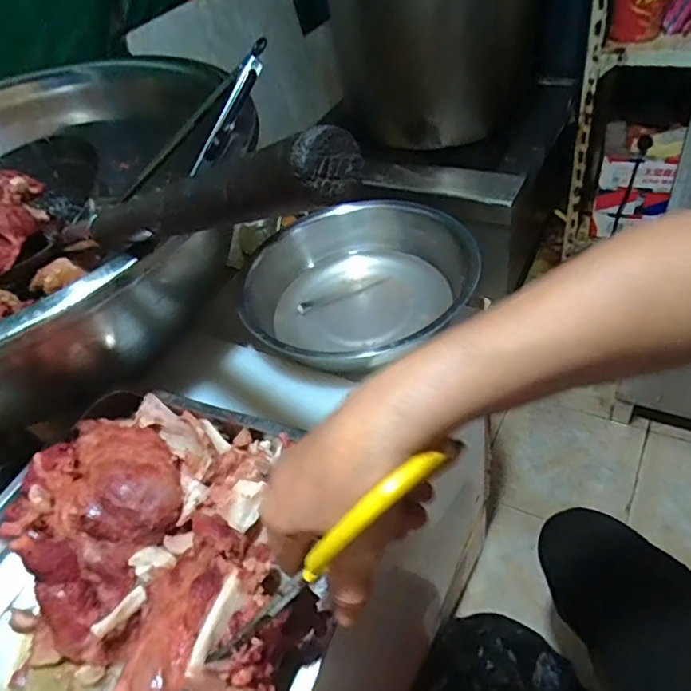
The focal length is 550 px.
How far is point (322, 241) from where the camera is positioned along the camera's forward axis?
729 millimetres

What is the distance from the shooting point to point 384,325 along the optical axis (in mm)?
682

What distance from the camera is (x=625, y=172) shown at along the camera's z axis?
5.262 feet

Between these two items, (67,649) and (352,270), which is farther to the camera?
(352,270)

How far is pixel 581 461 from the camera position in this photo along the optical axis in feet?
4.112

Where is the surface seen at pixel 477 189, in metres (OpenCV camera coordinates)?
(0.328, -0.388, 1.368)

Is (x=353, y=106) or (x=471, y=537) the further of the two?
(x=353, y=106)

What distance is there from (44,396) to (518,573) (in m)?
0.946

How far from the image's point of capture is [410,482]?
252mm

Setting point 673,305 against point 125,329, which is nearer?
point 673,305

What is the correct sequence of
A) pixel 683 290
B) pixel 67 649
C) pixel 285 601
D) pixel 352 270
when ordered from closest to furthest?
pixel 683 290, pixel 285 601, pixel 67 649, pixel 352 270

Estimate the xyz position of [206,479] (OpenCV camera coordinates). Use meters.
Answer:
(-0.126, 0.121, 0.498)

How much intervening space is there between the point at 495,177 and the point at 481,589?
3.139 feet

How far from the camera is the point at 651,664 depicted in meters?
0.556

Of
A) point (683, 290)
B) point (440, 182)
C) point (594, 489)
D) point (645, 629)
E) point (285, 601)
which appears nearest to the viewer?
point (683, 290)

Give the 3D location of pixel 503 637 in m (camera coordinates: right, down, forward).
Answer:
(0.281, 0.522, 0.982)

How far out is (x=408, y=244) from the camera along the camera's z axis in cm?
74.3

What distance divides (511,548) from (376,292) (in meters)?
0.725

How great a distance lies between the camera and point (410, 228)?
73.4cm

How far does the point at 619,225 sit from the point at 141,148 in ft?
4.765

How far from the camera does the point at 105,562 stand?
0.452 m

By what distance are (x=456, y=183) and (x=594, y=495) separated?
2.683 feet

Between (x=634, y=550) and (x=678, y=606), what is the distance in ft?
0.255
